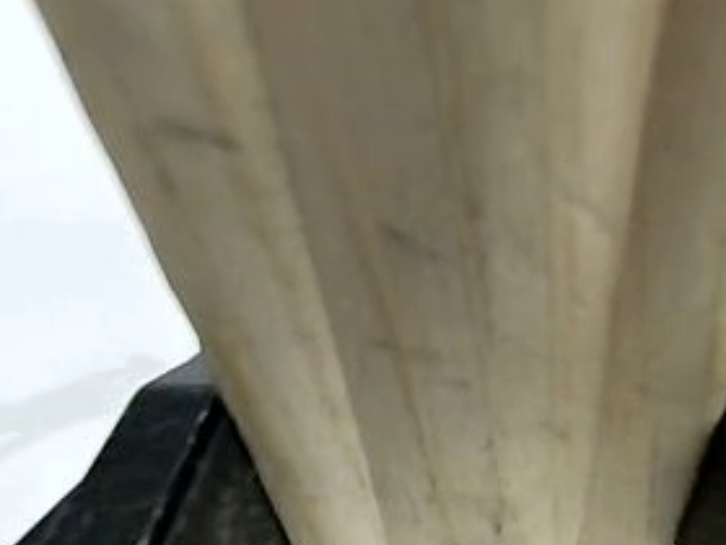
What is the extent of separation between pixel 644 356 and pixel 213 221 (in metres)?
0.033

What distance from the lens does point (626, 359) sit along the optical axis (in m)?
0.058

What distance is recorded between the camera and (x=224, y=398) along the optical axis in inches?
2.64

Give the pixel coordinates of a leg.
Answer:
(447, 146)

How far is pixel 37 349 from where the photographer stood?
0.789ft

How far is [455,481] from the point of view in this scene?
6.8 centimetres

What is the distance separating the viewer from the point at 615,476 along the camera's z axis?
0.067 meters

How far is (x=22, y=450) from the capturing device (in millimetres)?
209

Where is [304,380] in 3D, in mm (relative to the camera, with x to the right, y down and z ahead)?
(-4, 8, 62)

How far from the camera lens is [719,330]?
5.6 cm

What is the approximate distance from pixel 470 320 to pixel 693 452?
0.027 m

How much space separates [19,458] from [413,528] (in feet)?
0.526

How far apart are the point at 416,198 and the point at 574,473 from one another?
0.031 m

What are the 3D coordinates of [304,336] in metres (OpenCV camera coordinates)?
(-0.004, 0.005, 0.059)

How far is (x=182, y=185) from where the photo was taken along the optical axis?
2.13 inches
